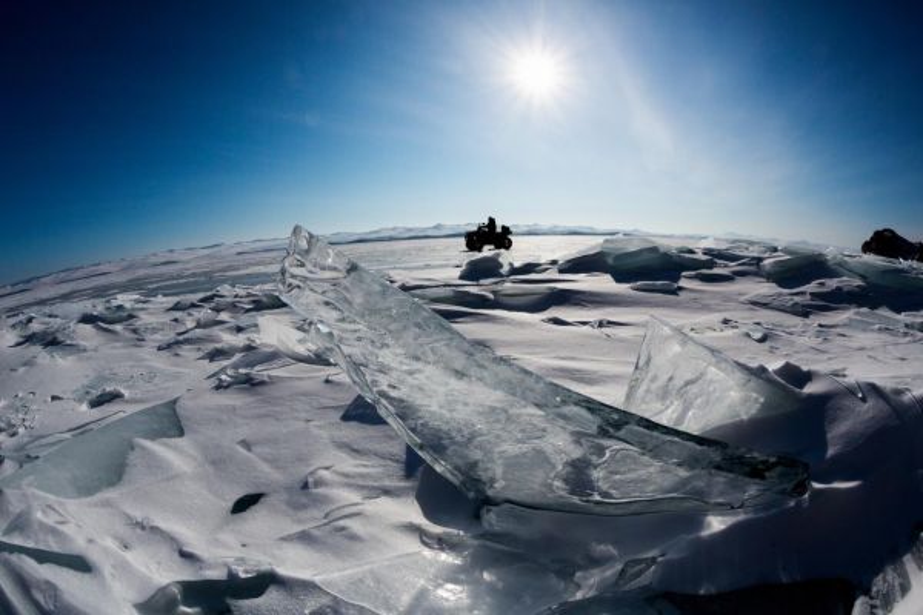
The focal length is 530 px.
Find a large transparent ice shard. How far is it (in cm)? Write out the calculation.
Position in the image: (511, 411)
Edge pixels: (285, 300), (783, 503)
Size in pixels = √((783 − 285)² + (503 − 300)²) = 538 px
True size ≈ 95.0 cm
Distance from the camera = focal length × true size / size in pixels = 530 × 95.0 / 538 = 93.6 cm
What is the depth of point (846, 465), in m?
0.832
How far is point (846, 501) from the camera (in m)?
0.776
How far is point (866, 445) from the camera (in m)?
0.854
